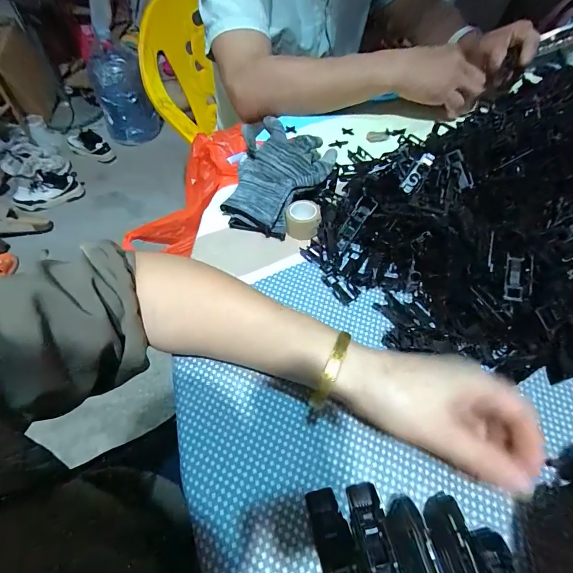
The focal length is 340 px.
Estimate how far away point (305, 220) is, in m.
0.36
